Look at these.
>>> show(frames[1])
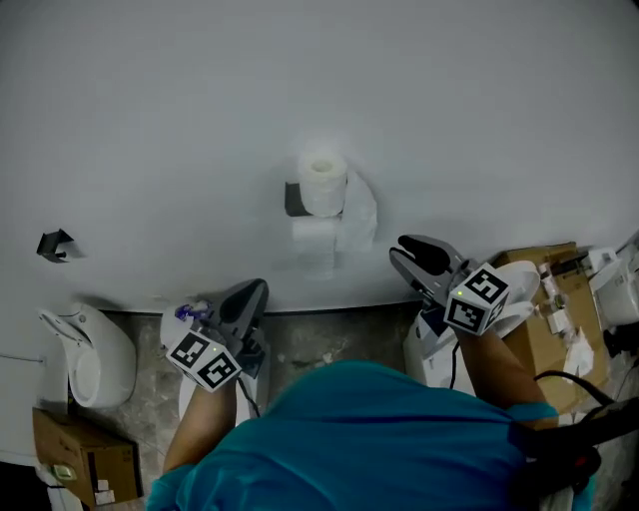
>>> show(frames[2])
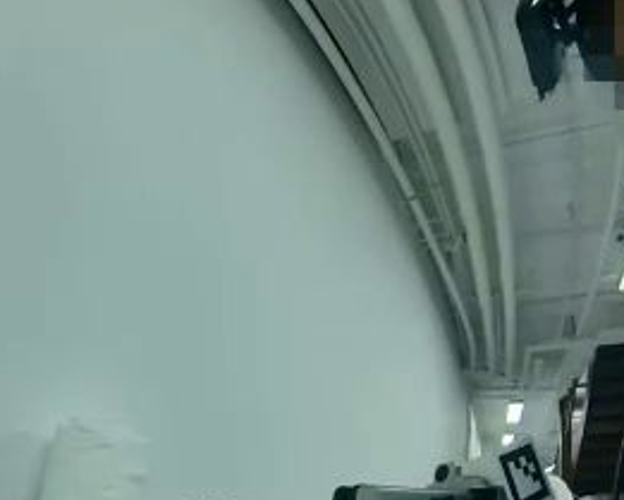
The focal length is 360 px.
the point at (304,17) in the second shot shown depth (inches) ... 43
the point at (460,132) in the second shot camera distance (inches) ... 59
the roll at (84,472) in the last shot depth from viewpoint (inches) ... 9
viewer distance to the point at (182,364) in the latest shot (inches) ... 17
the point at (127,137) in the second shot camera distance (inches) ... 18
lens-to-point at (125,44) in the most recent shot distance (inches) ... 19
